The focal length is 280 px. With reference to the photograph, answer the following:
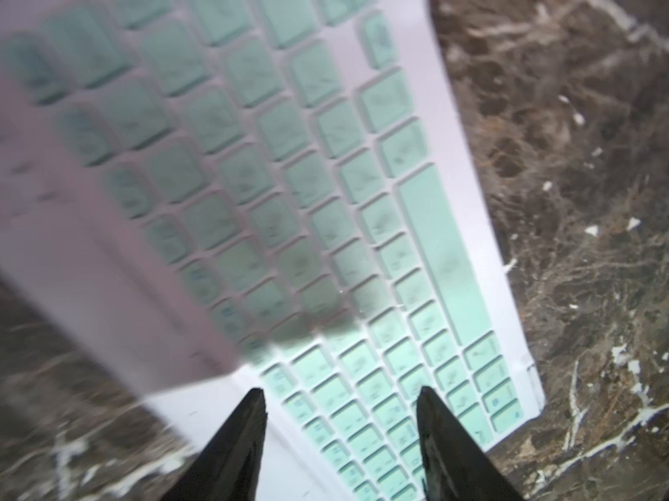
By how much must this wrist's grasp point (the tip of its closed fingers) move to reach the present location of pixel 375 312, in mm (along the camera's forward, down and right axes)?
(29, -23, 16)

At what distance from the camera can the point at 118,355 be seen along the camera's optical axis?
106 millimetres

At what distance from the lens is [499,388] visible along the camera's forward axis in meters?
0.158

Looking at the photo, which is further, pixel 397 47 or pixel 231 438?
pixel 397 47

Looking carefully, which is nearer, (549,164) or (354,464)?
(549,164)

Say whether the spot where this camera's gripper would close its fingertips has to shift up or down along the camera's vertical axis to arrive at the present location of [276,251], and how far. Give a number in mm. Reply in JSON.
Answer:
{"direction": "up", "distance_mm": 48}

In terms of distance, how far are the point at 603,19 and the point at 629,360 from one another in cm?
18.7

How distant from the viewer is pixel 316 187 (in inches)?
4.12

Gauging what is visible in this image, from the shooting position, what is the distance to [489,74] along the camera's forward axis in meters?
0.107

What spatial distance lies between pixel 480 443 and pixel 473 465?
0.132 meters

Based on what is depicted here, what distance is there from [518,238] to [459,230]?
0.034 meters

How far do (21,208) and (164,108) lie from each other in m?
0.052

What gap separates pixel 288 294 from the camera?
0.114 m

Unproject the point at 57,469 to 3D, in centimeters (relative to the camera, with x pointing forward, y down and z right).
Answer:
(11.4, 8.0, -10.8)

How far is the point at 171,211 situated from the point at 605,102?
0.185 metres

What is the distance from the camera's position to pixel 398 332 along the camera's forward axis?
0.132 m

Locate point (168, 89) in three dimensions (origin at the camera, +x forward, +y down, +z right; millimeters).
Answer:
(86, -46, -51)

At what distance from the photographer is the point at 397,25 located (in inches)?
3.74

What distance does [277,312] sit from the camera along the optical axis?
11.5cm

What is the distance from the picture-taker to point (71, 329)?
0.328 feet

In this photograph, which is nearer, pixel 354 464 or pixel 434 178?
pixel 434 178

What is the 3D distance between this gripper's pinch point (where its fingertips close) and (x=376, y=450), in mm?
76

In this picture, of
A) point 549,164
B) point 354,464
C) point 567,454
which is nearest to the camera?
point 549,164

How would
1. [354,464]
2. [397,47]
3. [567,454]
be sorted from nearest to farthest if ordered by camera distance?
[397,47] < [354,464] < [567,454]

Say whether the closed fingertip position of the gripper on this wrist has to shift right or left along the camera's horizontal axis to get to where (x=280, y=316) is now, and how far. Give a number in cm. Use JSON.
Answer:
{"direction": "left", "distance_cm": 2.4}

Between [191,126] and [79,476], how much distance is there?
13.7cm

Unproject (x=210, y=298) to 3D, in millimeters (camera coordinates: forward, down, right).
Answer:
(108, 17, -47)
